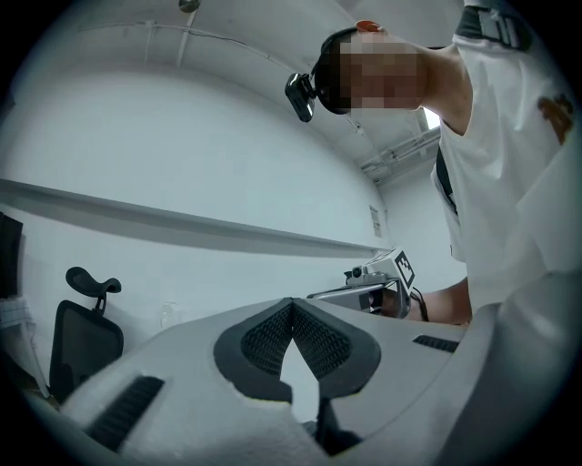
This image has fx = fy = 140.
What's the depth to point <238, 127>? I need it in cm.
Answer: 88.8 centimetres
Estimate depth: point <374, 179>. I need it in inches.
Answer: 90.9 inches
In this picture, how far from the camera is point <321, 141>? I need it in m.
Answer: 1.525 metres
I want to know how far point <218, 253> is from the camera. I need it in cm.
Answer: 81.7 centimetres
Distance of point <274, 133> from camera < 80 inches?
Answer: yes
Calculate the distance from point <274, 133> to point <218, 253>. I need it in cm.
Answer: 111.7 centimetres
